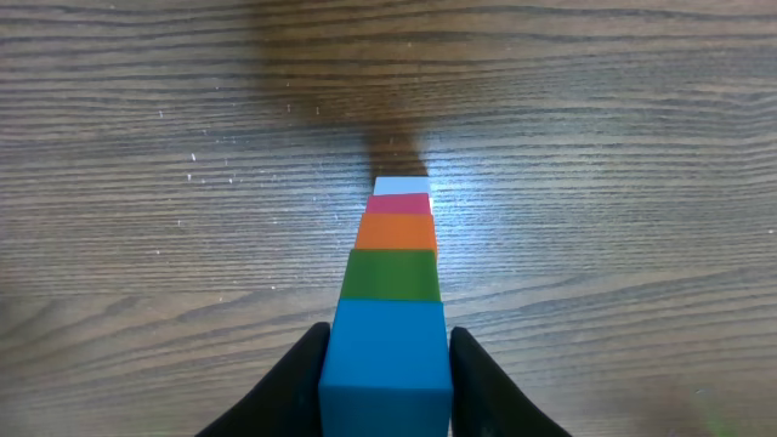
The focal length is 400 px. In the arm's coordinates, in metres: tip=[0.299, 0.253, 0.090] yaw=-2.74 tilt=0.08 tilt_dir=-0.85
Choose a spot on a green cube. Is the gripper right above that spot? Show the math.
Green cube: pixel (389, 273)
Spot straight below the gripper: (388, 345)
Gap right in the picture ~ 0.000 m
Gap up in the picture ~ 0.015 m
Picture right, in the arm's axes = (cos(yaw), sin(yaw)) = (cos(-2.74), sin(-2.74)) = (-0.920, -0.391)
Picture up, in the arm's axes = (-sin(yaw), cos(yaw)) = (0.391, -0.920)
Move = gap right * picture right + gap up * picture up = 0.000 * (-0.920, -0.391) + 0.015 * (0.391, -0.920) = (0.006, -0.014) m
New position = tip + move = (0.299, 0.253) + (0.006, -0.014) = (0.305, 0.239) m
Length of the move = sqrt(0.006**2 + (-0.014)**2) = 0.015 m
Lined up (within 0.02 m)? 0.015 < 0.02, so yes
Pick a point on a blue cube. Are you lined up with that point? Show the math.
Blue cube: pixel (387, 346)
Spot straight below the gripper: (388, 345)
Gap right in the picture ~ 0.000 m
Gap up in the picture ~ 0.013 m
Picture right, in the arm's axes = (cos(yaw), sin(yaw)) = (cos(-2.74), sin(-2.74)) = (-0.920, -0.391)
Picture up, in the arm's axes = (-sin(yaw), cos(yaw)) = (0.391, -0.920)
Move = gap right * picture right + gap up * picture up = 0.000 * (-0.920, -0.391) + 0.013 * (0.391, -0.920) = (0.005, -0.012) m
New position = tip + move = (0.299, 0.253) + (0.005, -0.012) = (0.304, 0.241) m
Length of the move = sqrt(0.005**2 + (-0.012)**2) = 0.013 m
Lined up (within 0.02 m)? 0.013 < 0.02, so yes
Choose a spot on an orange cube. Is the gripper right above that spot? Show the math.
Orange cube: pixel (397, 231)
Spot straight below the gripper: (388, 345)
Gap right in the picture ~ 0.001 m
Gap up in the picture ~ 0.016 m
Picture right, in the arm's axes = (cos(yaw), sin(yaw)) = (cos(-2.74), sin(-2.74)) = (-0.920, -0.391)
Picture up, in the arm's axes = (-sin(yaw), cos(yaw)) = (0.391, -0.920)
Move = gap right * picture right + gap up * picture up = 0.001 * (-0.920, -0.391) + 0.016 * (0.391, -0.920) = (0.005, -0.015) m
New position = tip + move = (0.299, 0.253) + (0.005, -0.015) = (0.304, 0.238) m
Length of the move = sqrt(0.005**2 + (-0.015)**2) = 0.016 m
Lined up (within 0.02 m)? 0.016 < 0.02, so yes
